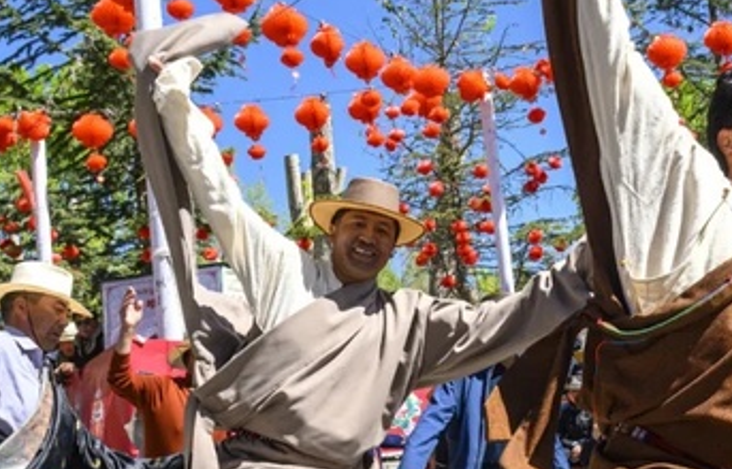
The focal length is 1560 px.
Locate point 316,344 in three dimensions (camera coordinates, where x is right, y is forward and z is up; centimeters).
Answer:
(-15, 487, -34)

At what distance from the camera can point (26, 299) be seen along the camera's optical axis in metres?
6.24

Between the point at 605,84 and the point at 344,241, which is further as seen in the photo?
the point at 344,241

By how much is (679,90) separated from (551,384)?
18.9 metres

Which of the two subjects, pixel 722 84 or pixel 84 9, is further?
pixel 84 9

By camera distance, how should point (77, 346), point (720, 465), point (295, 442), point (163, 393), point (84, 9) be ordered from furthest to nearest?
point (84, 9) > point (77, 346) > point (163, 393) > point (295, 442) > point (720, 465)

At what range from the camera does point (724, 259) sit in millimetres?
3216

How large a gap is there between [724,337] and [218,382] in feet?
7.00

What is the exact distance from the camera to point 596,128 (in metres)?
3.35

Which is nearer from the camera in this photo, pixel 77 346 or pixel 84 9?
pixel 77 346

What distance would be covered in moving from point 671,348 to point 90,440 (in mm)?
3384

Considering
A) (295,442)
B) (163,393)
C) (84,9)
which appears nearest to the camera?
(295,442)

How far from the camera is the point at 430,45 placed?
72.6 feet

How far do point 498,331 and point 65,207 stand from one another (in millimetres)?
15541

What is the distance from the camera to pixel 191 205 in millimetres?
5207

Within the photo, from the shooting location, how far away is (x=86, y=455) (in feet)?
19.6

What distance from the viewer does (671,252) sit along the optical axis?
3.24 m

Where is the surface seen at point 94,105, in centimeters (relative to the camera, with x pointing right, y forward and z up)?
(-327, 1936, 156)

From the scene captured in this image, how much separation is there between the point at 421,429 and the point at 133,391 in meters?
1.45

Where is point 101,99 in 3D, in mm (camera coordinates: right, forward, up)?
(-3174, 19257, 1627)

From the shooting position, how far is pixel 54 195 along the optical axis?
20.0 meters

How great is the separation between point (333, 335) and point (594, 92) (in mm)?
1781

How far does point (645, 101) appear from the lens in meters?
3.32
